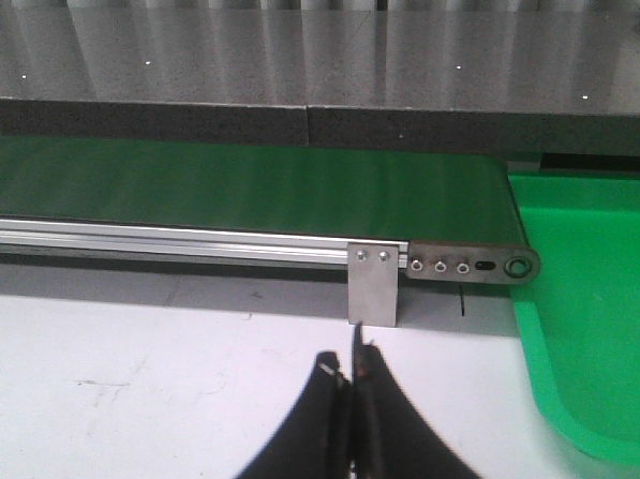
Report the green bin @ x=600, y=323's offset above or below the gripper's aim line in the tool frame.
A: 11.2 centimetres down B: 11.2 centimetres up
A
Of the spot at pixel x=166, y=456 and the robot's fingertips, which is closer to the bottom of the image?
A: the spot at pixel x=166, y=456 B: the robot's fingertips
A
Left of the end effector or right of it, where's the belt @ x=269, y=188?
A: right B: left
B
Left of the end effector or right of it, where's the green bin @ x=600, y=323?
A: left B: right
B
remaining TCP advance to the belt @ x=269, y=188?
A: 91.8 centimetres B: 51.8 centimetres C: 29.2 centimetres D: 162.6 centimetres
C
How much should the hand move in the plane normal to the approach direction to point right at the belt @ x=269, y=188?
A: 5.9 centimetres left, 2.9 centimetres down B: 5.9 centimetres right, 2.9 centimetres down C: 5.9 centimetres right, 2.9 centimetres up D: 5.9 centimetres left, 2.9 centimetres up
A
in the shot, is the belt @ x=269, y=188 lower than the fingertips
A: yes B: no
B
